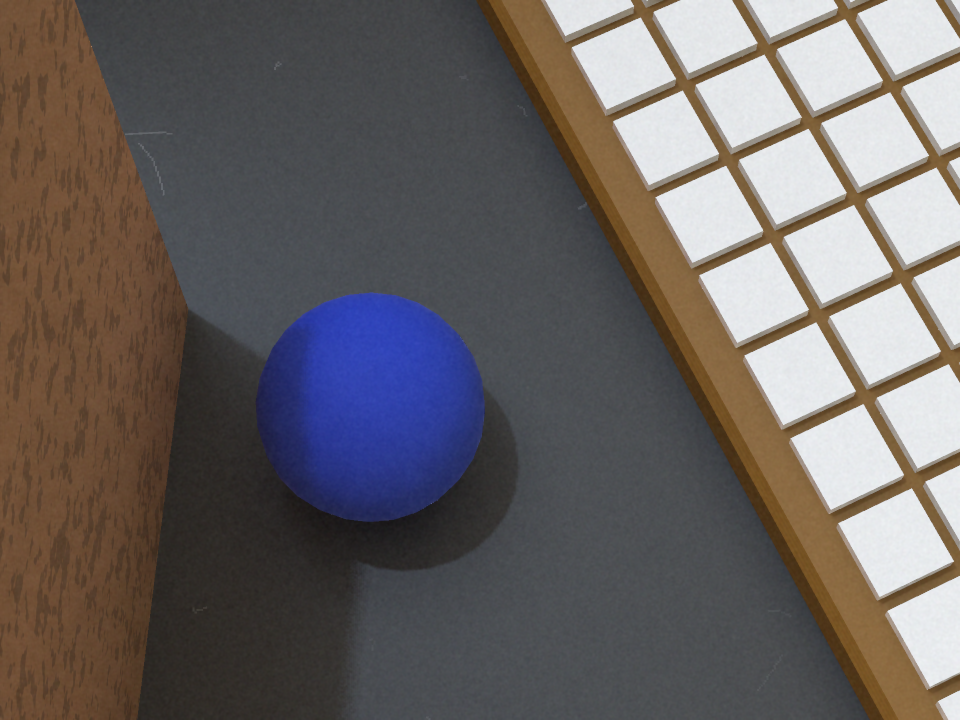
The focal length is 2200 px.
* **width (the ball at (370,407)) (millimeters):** 43
